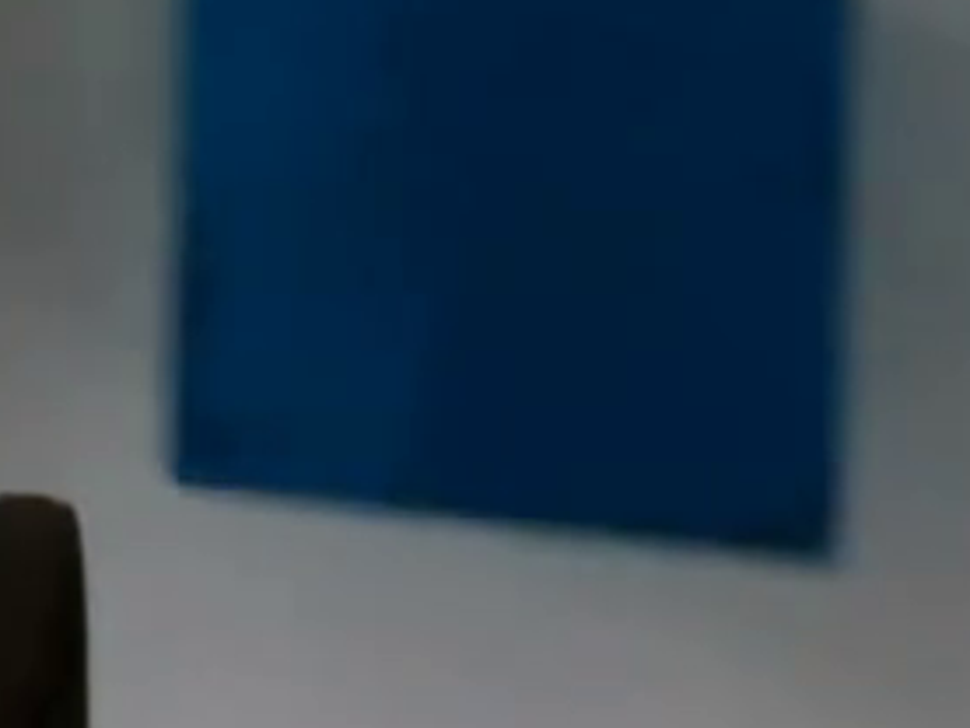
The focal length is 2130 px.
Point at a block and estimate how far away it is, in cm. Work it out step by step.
Pixel: (513, 190)
Edges: (181, 178), (846, 205)
Span in the image = √((846 - 181)² + (205 - 178)²) = 666 px
Actual span ≈ 5.0 cm
Distance from the camera = focal length · actual span / span in the image = 2130 · 5.0 / 666 = 16.0 cm
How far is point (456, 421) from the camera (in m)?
0.163
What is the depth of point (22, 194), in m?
0.213
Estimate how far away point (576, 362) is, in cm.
16.2
